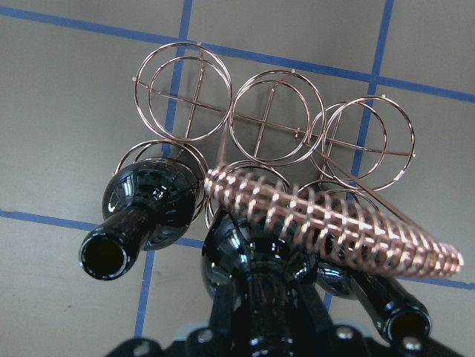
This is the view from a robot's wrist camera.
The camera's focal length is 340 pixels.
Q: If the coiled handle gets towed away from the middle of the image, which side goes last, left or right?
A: left
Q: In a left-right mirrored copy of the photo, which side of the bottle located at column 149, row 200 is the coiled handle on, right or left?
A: left
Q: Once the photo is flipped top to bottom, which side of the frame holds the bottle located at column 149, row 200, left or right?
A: left
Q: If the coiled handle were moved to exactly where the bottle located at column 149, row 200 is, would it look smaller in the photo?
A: yes
